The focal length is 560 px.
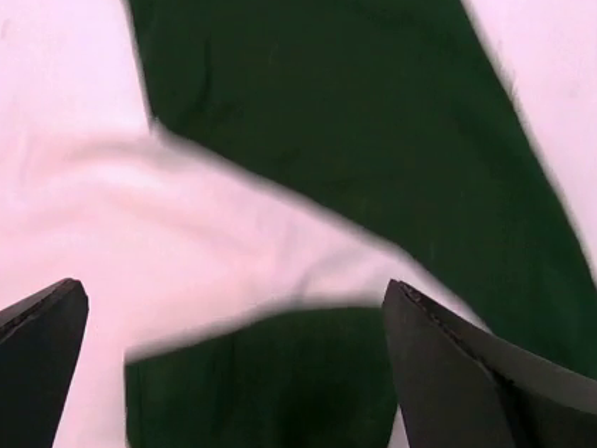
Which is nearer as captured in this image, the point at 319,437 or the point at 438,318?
the point at 438,318

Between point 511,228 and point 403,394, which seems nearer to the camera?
point 403,394

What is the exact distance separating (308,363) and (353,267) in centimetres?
6.2

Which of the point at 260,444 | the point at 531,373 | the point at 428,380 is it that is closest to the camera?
the point at 531,373

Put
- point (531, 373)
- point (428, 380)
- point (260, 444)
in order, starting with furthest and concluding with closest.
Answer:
1. point (260, 444)
2. point (428, 380)
3. point (531, 373)

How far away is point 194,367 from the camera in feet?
1.068

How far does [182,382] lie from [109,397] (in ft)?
0.153

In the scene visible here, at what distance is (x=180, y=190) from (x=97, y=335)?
0.335 feet

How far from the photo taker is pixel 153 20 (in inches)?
13.45

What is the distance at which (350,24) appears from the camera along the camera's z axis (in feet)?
1.104

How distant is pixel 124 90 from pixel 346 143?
0.142 meters

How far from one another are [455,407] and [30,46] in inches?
13.69

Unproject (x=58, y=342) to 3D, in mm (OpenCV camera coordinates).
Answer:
(-57, 28, 127)

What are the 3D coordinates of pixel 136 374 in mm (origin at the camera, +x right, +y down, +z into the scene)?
(-98, 91, 327)

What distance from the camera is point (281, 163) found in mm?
333

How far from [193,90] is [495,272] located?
0.683 ft

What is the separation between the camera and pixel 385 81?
0.334 meters

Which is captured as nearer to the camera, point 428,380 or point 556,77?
point 428,380

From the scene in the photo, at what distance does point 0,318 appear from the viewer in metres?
0.108

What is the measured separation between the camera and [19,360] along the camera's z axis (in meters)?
0.106

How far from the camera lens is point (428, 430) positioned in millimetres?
115

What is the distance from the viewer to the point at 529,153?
1.079ft

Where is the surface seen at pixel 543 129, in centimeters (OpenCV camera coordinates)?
(14.0, -5.4, 33.0)
